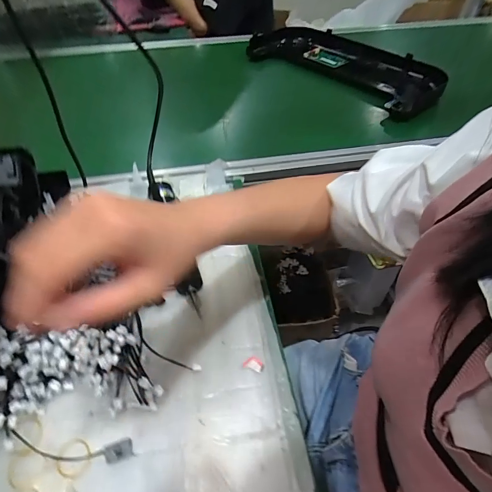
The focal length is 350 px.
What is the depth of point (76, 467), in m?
0.317
